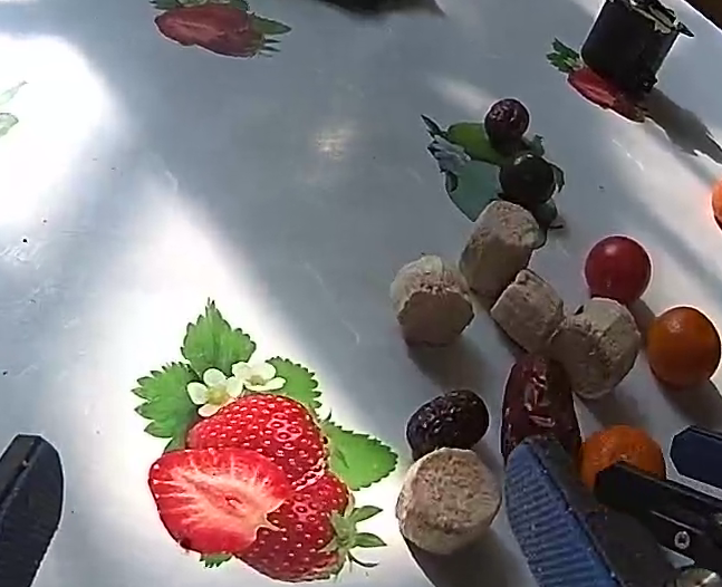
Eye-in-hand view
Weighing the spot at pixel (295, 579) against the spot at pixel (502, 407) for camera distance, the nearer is the spot at pixel (295, 579).
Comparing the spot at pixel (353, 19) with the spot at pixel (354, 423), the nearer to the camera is the spot at pixel (354, 423).
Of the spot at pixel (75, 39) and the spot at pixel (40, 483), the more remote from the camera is the spot at pixel (75, 39).
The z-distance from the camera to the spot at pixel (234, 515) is 18 cm.
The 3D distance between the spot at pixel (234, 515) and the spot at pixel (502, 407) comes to 10 cm.
